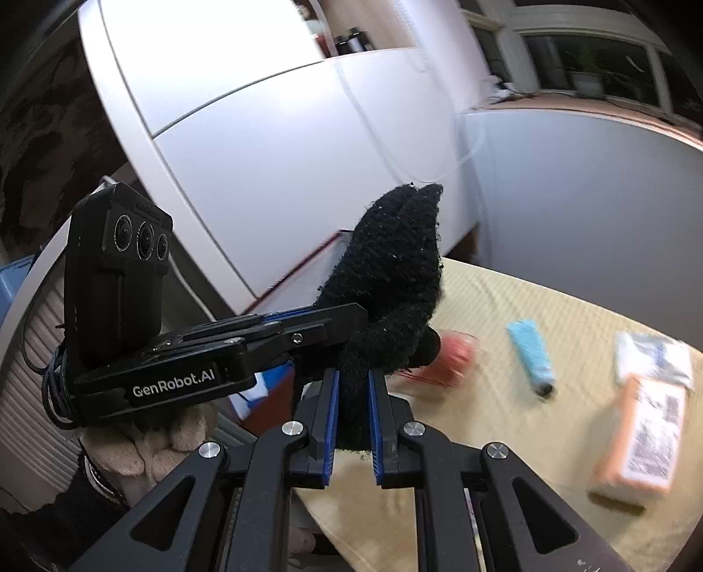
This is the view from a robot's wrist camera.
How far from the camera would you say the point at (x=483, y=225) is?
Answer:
68 cm
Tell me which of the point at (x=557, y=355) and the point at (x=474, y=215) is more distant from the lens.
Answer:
The point at (x=474, y=215)
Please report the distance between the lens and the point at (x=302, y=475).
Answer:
6 cm
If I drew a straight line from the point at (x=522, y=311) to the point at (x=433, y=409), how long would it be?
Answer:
16 cm
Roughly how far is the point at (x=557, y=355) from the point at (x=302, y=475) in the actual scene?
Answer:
29 cm
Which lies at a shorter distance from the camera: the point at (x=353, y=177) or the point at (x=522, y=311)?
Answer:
The point at (x=522, y=311)
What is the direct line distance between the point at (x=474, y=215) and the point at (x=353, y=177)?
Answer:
41 cm
